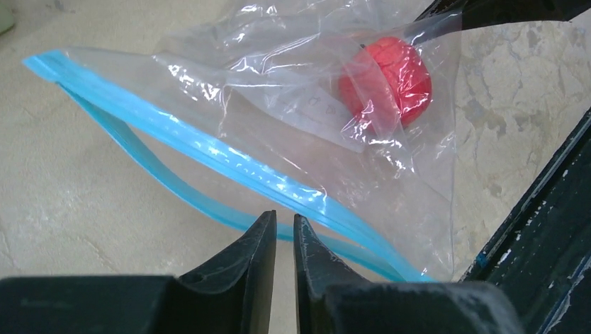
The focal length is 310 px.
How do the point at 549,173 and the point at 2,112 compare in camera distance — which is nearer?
the point at 2,112

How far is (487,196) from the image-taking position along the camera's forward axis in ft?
0.89

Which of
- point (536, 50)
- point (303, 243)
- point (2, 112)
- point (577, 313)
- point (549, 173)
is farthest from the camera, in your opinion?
point (536, 50)

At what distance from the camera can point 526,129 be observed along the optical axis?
29.7 centimetres

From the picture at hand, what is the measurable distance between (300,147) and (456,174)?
0.471 feet

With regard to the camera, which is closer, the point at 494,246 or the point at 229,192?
the point at 229,192

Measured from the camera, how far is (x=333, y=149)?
0.812ft

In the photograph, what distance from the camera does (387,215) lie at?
0.25 metres

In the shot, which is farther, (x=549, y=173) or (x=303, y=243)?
(x=549, y=173)

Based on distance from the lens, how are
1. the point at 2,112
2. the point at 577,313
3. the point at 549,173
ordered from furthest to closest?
the point at 549,173 → the point at 577,313 → the point at 2,112

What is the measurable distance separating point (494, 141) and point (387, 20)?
0.15 metres

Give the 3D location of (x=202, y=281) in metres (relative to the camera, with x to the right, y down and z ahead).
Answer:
(-0.021, 0.026, 0.069)

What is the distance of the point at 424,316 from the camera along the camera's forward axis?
30mm

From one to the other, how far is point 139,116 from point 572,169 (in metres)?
0.38

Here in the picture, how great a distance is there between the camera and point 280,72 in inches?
9.86

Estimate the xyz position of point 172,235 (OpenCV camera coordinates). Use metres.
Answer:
(-0.085, 0.048, 0.212)

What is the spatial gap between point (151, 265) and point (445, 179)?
0.797ft

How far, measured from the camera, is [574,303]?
255 mm

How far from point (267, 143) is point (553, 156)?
284 mm

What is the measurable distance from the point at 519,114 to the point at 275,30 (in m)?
0.25

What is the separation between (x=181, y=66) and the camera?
0.774 feet

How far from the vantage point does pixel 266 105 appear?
0.24m

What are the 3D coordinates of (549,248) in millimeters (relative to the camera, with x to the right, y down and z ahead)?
(228, 73, 267)
